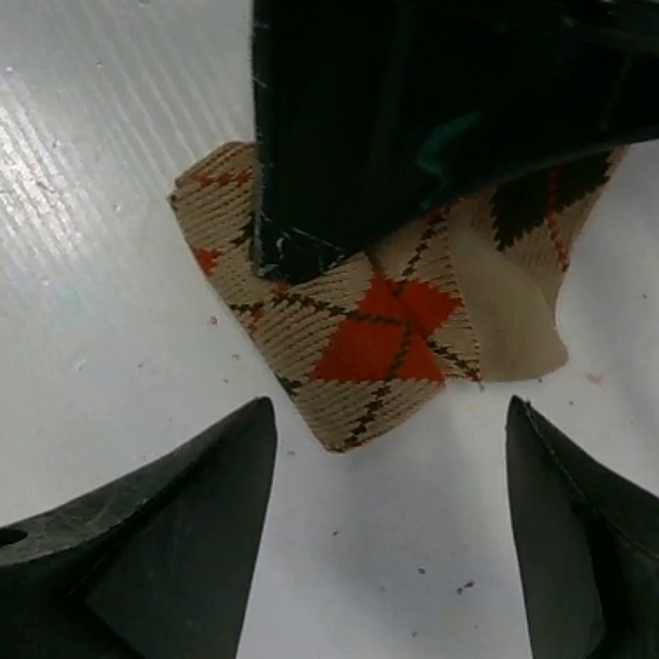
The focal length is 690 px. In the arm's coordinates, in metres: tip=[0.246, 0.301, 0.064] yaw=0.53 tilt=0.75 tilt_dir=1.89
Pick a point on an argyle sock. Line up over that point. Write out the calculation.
Argyle sock: at (385, 317)
Spot straight below the gripper: (371, 387)
Offset right in the image ≈ 0.005 m
Offset up in the image ≈ 0.018 m
Image right, in the arm's axes = (cos(yaw), sin(yaw)) = (cos(0.53), sin(0.53)) = (0.863, 0.506)
Image up, in the arm's axes = (-sin(yaw), cos(yaw)) = (-0.506, 0.863)
Move = offset right × image right + offset up × image up = 0.005 × (0.863, 0.506) + 0.018 × (-0.506, 0.863) = (-0.005, 0.018) m
Goal = tip + move = (0.246, 0.301) + (-0.005, 0.018) = (0.241, 0.319) m
Distance to move = √((-0.005)² + 0.018²) = 0.019 m
Already lined up (within 0.02 m)? 0.019 < 0.02, so yes
